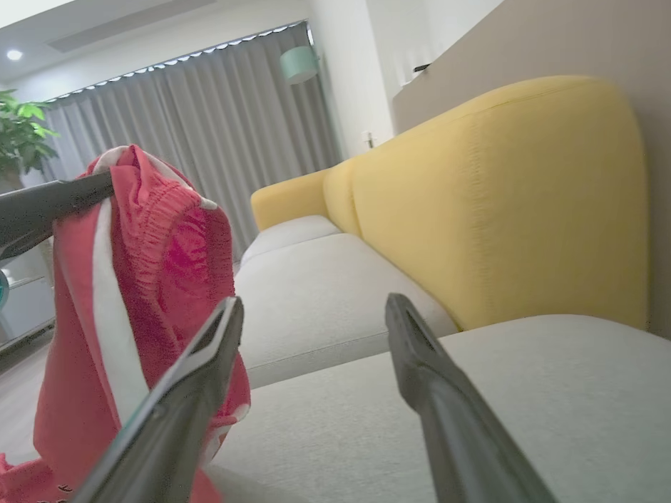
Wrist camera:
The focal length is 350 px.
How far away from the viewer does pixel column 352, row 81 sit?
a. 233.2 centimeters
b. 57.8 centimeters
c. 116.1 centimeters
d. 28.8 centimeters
a
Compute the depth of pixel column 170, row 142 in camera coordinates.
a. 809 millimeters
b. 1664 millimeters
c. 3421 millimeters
c
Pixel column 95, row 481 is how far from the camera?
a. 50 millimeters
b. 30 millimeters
a
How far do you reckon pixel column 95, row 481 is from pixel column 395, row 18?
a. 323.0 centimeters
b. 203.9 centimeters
b
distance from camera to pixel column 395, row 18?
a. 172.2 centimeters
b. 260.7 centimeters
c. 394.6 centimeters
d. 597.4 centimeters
a
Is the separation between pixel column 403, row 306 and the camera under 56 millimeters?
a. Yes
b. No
b
